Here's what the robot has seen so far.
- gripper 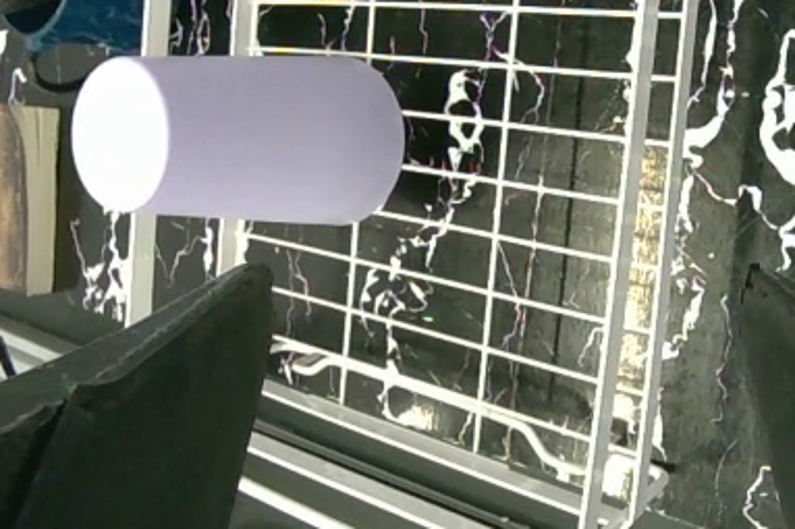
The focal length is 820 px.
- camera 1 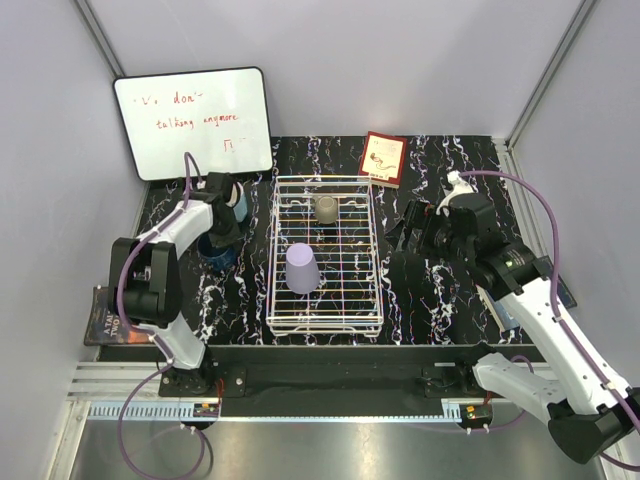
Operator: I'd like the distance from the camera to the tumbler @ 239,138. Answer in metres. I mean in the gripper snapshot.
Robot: 0.324m
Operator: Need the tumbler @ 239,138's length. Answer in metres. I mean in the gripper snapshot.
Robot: 0.144m
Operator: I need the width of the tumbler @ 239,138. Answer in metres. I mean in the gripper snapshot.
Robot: 0.068m
